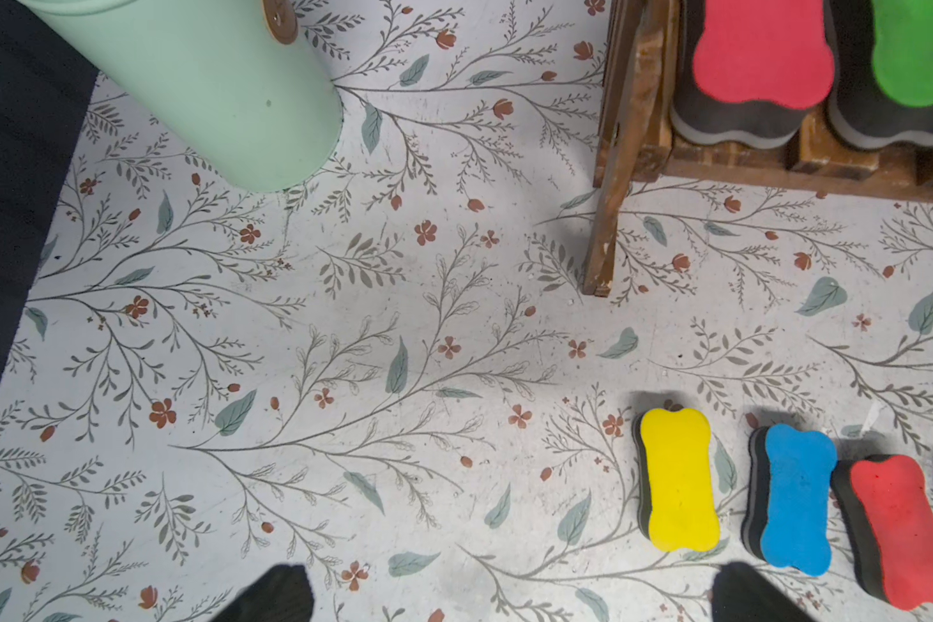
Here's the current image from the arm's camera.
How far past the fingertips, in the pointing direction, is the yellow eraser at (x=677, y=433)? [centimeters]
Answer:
13.1 cm
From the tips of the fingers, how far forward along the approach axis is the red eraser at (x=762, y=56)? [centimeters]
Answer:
7.4 cm
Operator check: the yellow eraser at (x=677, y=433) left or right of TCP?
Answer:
right
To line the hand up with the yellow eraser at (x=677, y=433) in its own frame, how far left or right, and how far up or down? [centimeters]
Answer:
9.7 cm to the right, then 6.4 cm down
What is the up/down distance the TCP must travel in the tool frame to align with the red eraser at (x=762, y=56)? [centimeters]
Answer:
10.0 cm up
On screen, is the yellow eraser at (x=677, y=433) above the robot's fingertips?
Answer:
yes
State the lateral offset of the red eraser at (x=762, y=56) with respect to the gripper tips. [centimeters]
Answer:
7.0 cm to the right
